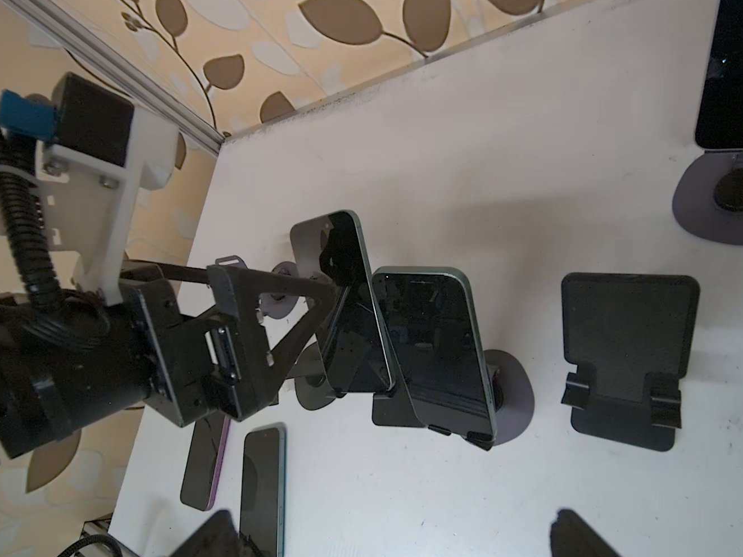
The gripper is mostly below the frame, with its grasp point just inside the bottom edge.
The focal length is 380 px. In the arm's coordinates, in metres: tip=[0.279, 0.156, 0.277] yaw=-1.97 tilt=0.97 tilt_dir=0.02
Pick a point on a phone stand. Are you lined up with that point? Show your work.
Phone stand: pixel (742, 197)
Where the gripper would land, going straight down: (556, 492)
Gap right in the image: about 0.169 m
Gap up in the image: about 0.201 m
Image right, in the arm's axes = (cos(yaw), sin(yaw)) = (cos(-1.97), sin(-1.97)) = (-0.389, -0.921)
Image up, in the arm's axes = (-sin(yaw), cos(yaw)) = (0.921, -0.389)
Move = gap right * image right + gap up * image up = 0.169 * (-0.389, -0.921) + 0.201 * (0.921, -0.389) = (0.119, -0.234) m
New position = tip + move = (0.279, 0.156) + (0.119, -0.234) = (0.398, -0.078) m
Length of the move = sqrt(0.119^2 + (-0.234)^2) = 0.263 m
Lined up (within 0.02 m)? 0.263 >= 0.02, so no
